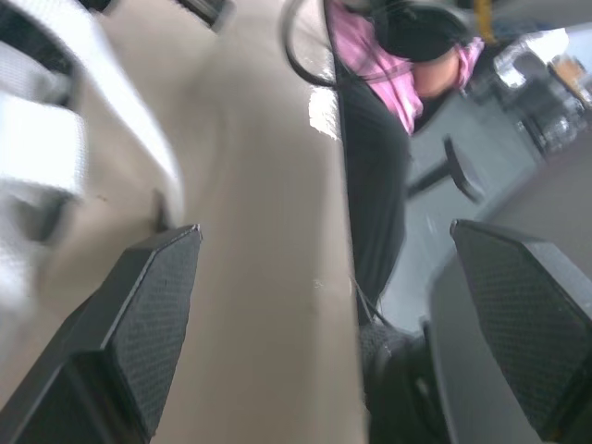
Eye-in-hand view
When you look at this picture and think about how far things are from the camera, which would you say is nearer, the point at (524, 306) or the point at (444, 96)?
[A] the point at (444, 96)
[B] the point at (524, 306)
B
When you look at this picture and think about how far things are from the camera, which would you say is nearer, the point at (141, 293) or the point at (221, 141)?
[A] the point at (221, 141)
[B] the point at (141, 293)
B
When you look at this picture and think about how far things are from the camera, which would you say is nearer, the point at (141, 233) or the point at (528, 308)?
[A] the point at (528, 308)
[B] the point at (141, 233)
A
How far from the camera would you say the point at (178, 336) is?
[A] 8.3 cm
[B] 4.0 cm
A
